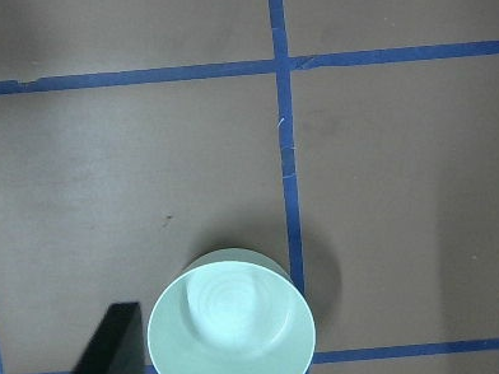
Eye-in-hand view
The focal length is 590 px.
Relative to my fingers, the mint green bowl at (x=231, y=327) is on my left.
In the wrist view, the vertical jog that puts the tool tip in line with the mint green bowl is 15.4 cm down.
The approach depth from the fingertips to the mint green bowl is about 28.9 cm.
